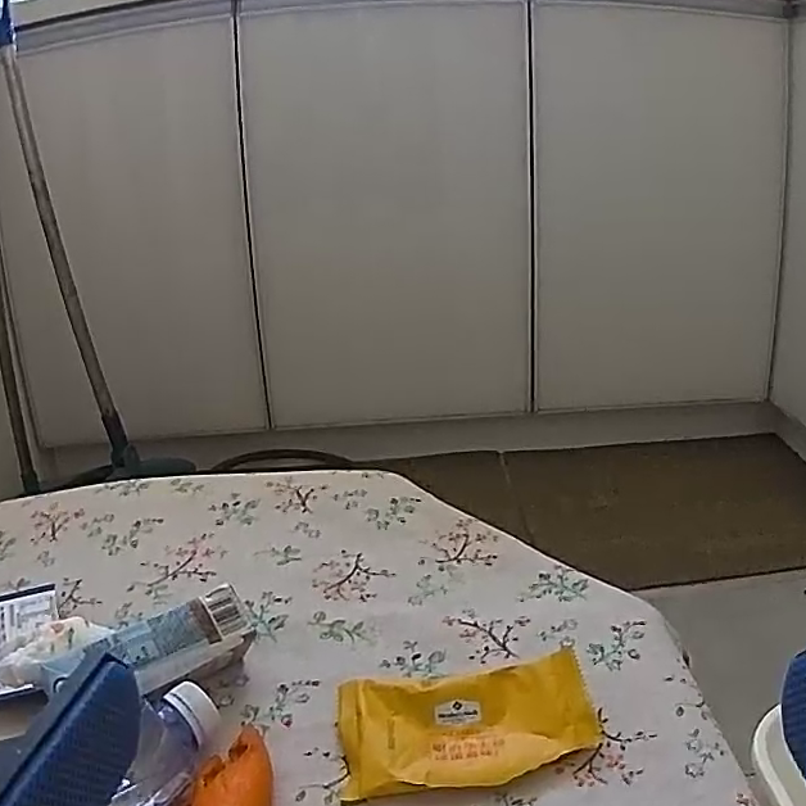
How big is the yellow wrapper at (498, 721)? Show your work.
Real size ≈ 13.1 cm
Edges: (341, 745), (594, 707)
Size in pixels = √((594 − 341)² + (745 − 707)²) = 256 px
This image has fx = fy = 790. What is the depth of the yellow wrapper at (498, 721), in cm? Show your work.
Distance from the camera = focal length × real size ÷ size in pixels = 790 × 13.1 ÷ 256 = 40.4 cm
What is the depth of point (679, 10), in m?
1.002
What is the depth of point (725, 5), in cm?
100.2
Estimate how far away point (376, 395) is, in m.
1.206
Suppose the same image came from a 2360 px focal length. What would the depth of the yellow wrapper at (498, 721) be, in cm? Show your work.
Distance from the camera = focal length × real size ÷ size in pixels = 2360 × 13.1 ÷ 256 = 120.8 cm
